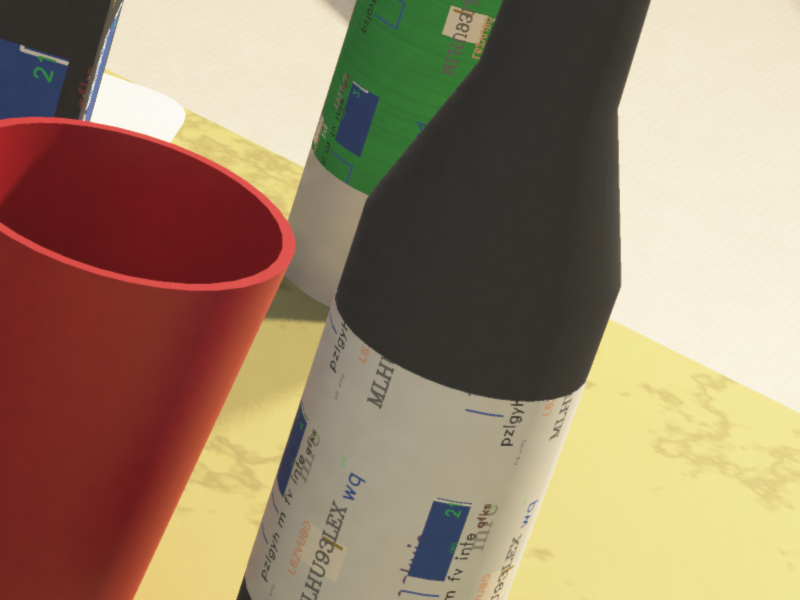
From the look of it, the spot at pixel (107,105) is 1.04 m from the camera.
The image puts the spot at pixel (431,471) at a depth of 0.67 m.
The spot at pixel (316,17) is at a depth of 3.35 m.
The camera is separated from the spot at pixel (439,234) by 0.65 m.
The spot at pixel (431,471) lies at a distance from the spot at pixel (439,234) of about 0.05 m.
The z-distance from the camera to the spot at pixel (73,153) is 0.75 m.
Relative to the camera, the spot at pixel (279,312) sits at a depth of 0.94 m.
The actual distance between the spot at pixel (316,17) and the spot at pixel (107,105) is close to 2.33 m.
